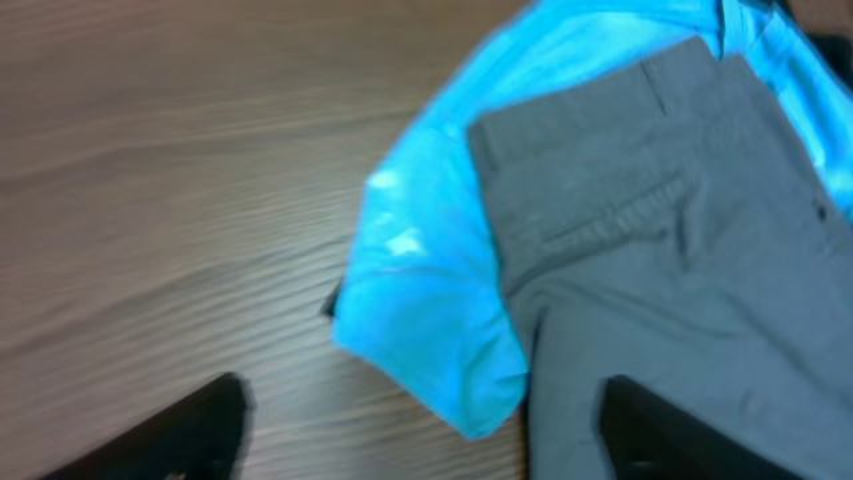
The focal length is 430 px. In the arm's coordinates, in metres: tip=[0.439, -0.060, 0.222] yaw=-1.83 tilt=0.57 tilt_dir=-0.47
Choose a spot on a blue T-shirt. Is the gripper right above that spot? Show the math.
Blue T-shirt: pixel (421, 318)
Spot straight below the gripper: (384, 324)
Gap right in the image ~ 0.027 m
Gap up in the image ~ 0.004 m
Image right, in the arm's axes = (cos(yaw), sin(yaw)) = (cos(-1.83), sin(-1.83)) = (-0.256, -0.967)
Image up, in the arm's axes = (-sin(yaw), cos(yaw)) = (0.967, -0.256)
Move = gap right * image right + gap up * image up = 0.027 * (-0.256, -0.967) + 0.004 * (0.967, -0.256) = (-0.003, -0.027) m
Target = tip + move = (0.439, -0.060) + (-0.003, -0.027) = (0.436, -0.087) m
Distance to move = sqrt((-0.003)**2 + (-0.027)**2) = 0.027 m
Lined up (within 0.02 m)? 0.027 >= 0.02, so no
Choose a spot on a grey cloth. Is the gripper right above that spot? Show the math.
Grey cloth: pixel (673, 239)
Spot straight below the gripper: (384, 324)
Gap right in the image ~ 0.208 m
Gap up in the image ~ 0.061 m
Image right, in the arm's axes = (cos(yaw), sin(yaw)) = (cos(-1.83), sin(-1.83)) = (-0.256, -0.967)
Image up, in the arm's axes = (-sin(yaw), cos(yaw)) = (0.967, -0.256)
Move = gap right * image right + gap up * image up = 0.208 * (-0.256, -0.967) + 0.061 * (0.967, -0.256) = (0.006, -0.217) m
Target = tip + move = (0.439, -0.060) + (0.006, -0.217) = (0.445, -0.277) m
Distance to move = sqrt(0.006**2 + (-0.217)**2) = 0.217 m
Lined up (within 0.02 m)? 0.217 >= 0.02, so no
